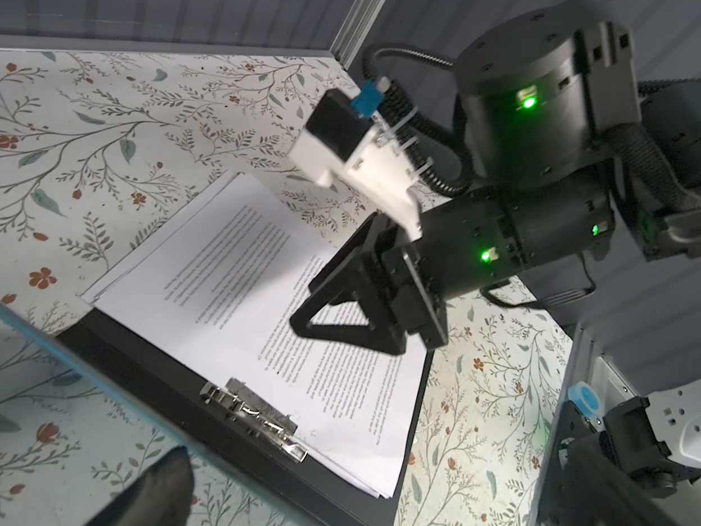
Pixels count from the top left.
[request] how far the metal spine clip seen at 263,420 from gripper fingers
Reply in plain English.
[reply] Close to 26.5 cm.
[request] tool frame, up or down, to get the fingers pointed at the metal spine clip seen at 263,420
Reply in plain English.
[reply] Go down.
